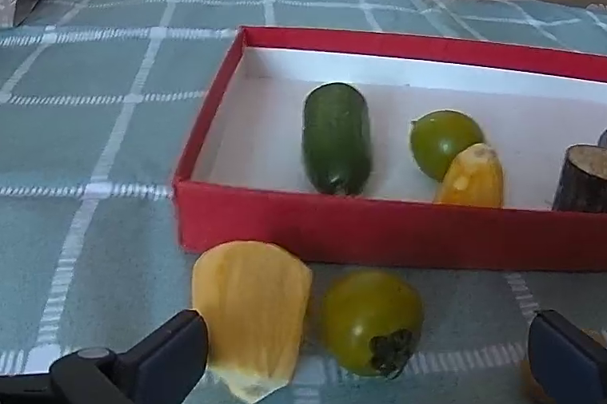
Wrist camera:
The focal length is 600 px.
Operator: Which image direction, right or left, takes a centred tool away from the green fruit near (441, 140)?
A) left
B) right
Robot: A
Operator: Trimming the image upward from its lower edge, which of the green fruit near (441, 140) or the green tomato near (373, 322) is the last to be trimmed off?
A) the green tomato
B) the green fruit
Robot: B
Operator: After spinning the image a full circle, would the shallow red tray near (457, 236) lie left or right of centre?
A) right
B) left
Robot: A
